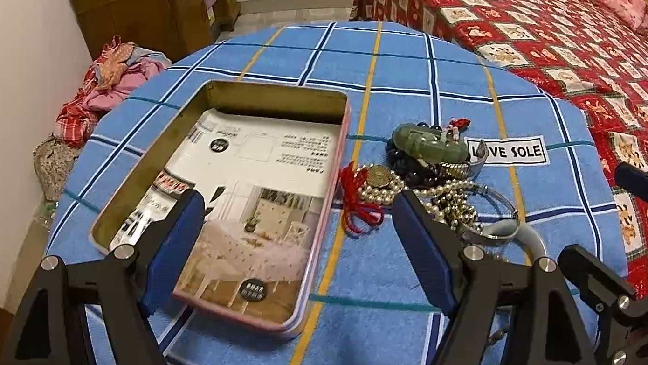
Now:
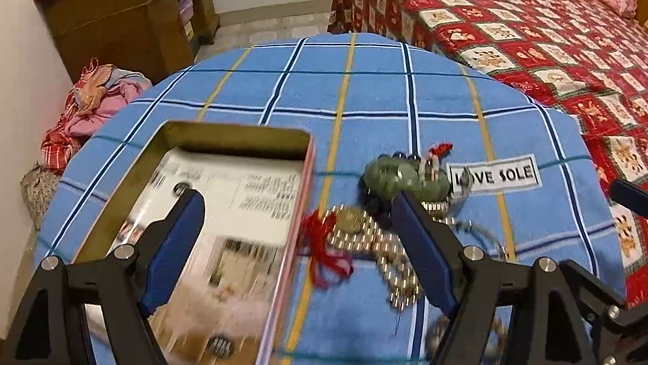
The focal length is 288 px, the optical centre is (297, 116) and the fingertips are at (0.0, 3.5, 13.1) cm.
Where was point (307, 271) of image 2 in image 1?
[340, 220]
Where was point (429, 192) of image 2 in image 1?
[451, 153]
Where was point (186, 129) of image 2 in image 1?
[226, 89]
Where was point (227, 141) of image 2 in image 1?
[266, 102]
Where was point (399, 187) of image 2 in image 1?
[424, 148]
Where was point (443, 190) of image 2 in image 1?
[463, 154]
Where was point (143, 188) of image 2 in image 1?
[180, 142]
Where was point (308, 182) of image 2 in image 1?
[344, 141]
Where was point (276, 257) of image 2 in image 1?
[311, 206]
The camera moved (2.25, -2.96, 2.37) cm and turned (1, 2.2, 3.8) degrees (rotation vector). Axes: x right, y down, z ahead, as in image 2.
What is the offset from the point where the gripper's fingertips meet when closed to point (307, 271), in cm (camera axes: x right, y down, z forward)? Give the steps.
Same point in image 1: (340, 220)
Lens distortion: too large to triangulate
Depth by eye ≈ 18.4 cm
Right of the camera ≈ 0.7 cm
Down from the camera ≈ 11.0 cm
Offset = (right, down, depth) - fingertips = (0.7, 11.0, 18.4) - (0.0, 3.5, 13.1) = (0.7, 7.5, 5.3) cm
Between the fingers? no
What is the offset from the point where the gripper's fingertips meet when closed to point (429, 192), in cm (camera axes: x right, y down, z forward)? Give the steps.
Same point in image 1: (451, 153)
Lens distortion: too large to triangulate
Depth by eye ≈ 19.1 cm
Right of the camera ≈ 9.7 cm
Down from the camera ≈ 5.6 cm
Offset = (right, down, depth) - fingertips = (9.7, 5.6, 19.1) - (0.0, 3.5, 13.1) = (9.7, 2.1, 6.0) cm
Between the fingers? no
